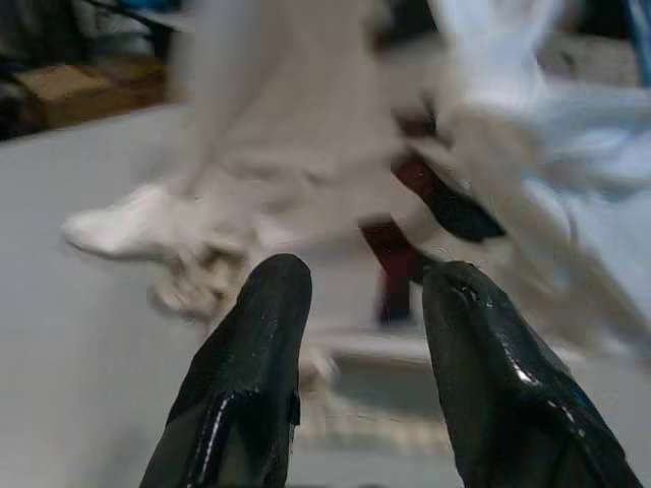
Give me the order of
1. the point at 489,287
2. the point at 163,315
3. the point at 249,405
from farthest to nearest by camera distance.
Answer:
the point at 163,315 > the point at 489,287 > the point at 249,405

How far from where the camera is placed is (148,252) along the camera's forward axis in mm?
355

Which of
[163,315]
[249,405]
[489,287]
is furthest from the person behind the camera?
[163,315]

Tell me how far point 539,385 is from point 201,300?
0.275 m

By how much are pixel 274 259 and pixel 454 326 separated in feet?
0.138

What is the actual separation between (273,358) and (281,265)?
3.0 cm

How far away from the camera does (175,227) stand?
14.33 inches

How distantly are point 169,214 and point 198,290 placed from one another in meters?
0.107

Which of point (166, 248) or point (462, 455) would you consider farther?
point (166, 248)

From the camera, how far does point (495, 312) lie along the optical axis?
71 mm

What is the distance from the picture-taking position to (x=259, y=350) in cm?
6.4

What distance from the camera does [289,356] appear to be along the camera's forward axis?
7.0cm

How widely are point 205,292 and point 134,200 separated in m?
0.155

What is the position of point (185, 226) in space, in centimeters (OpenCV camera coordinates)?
(-12.5, -1.6, 36.2)

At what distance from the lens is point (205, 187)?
1.316 ft

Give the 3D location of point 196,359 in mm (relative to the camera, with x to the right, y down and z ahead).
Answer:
(-22, 19, 68)

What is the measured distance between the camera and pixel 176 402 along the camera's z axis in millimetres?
64

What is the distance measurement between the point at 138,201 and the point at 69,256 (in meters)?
0.081

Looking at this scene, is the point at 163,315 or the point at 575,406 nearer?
the point at 575,406

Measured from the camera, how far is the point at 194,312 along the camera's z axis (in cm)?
30.1

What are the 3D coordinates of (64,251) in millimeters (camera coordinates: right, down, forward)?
(-226, 6, 354)

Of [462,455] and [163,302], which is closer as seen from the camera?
[462,455]

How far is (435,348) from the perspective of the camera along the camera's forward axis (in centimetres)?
8.9
